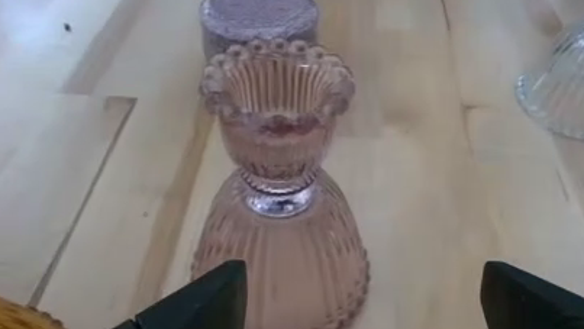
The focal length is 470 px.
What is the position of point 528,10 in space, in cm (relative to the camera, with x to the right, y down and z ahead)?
(17.2, -11.1, 33.6)

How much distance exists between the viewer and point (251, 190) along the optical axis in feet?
0.453

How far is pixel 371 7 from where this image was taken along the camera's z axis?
0.334 metres

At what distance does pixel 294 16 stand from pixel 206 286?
18.4cm

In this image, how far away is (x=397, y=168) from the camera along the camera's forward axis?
220mm

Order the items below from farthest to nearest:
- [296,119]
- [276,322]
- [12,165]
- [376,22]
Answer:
[376,22]
[12,165]
[276,322]
[296,119]

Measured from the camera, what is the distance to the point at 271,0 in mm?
254

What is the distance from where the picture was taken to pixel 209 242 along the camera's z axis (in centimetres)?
15.7

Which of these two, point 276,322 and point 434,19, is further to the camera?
point 434,19

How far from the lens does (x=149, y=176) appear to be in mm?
218

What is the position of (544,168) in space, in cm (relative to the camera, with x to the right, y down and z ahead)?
(12.3, 0.2, 22.0)

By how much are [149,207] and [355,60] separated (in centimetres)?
15.3

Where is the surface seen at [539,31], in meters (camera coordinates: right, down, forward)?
(0.170, -0.091, 0.316)

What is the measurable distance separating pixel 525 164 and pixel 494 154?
0.050ft

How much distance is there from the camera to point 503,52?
294mm

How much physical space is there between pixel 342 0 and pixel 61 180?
0.224 meters

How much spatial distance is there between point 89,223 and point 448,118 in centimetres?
18.1

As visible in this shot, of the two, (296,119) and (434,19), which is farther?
(434,19)

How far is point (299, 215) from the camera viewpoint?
0.142m

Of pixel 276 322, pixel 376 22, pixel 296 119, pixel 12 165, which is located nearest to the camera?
pixel 296 119

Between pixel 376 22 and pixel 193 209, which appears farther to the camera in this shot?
pixel 376 22

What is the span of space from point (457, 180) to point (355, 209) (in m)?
0.052

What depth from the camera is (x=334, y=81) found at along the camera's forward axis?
0.116 metres
